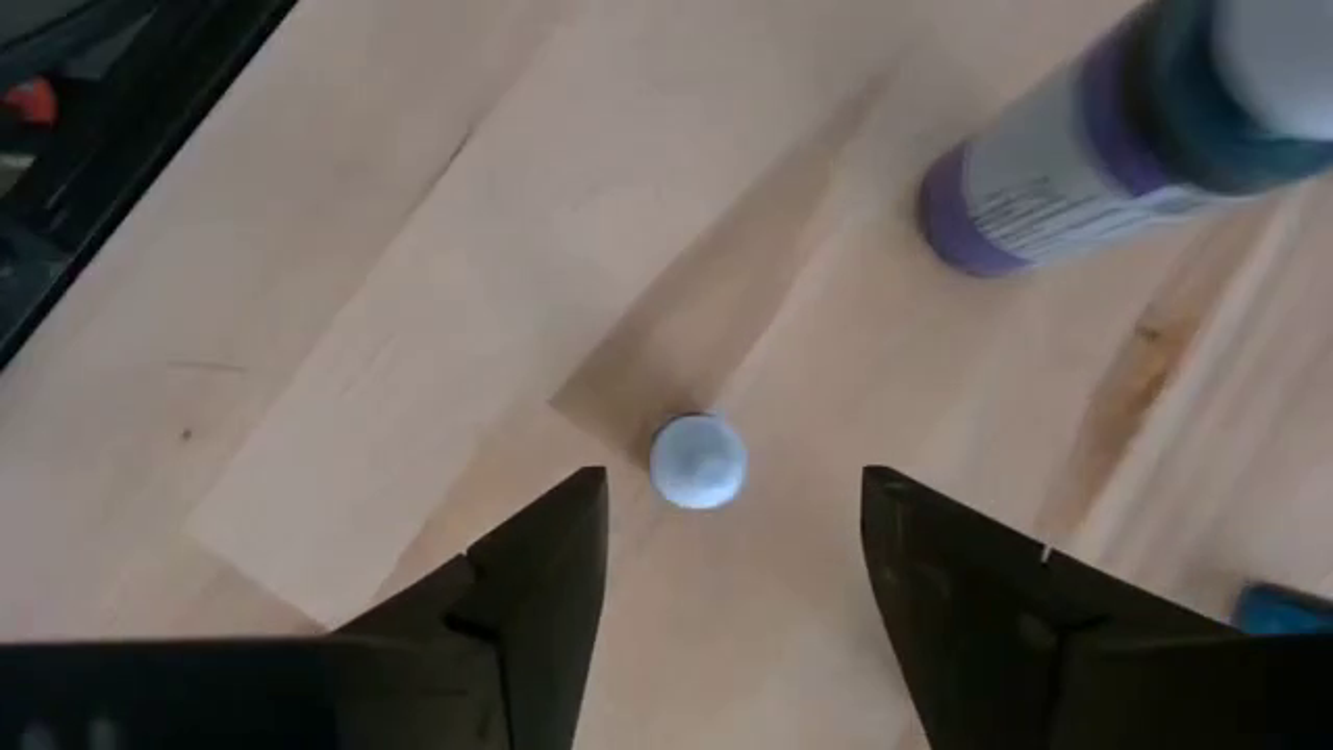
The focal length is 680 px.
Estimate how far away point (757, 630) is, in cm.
16.0
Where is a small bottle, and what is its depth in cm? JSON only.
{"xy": [1181, 121], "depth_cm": 9.5}
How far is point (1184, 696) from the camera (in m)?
0.046
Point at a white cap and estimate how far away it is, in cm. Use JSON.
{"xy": [696, 459], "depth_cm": 13.3}
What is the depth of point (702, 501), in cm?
13.4
